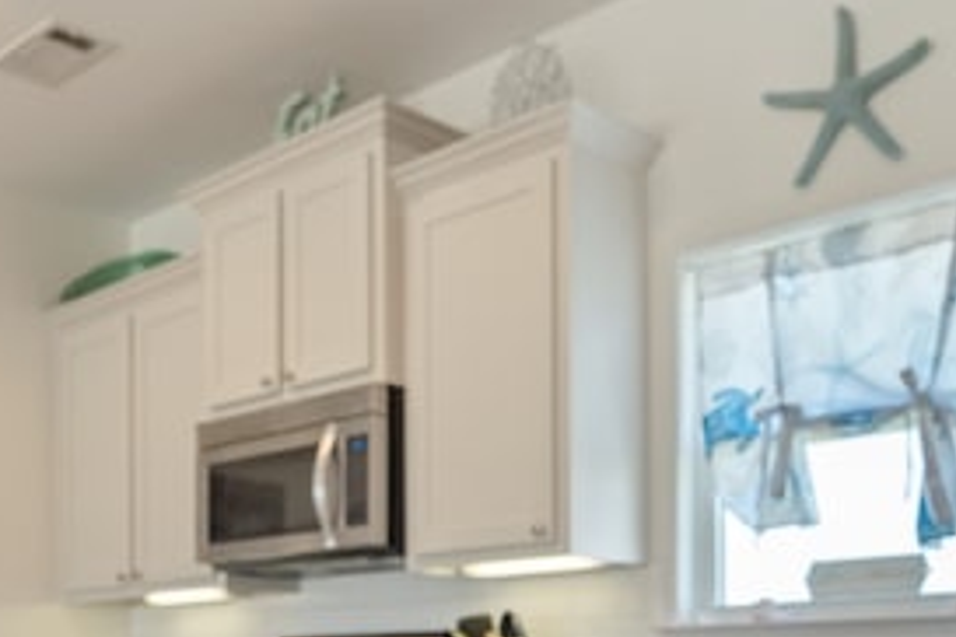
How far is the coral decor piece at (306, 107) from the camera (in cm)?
357.2
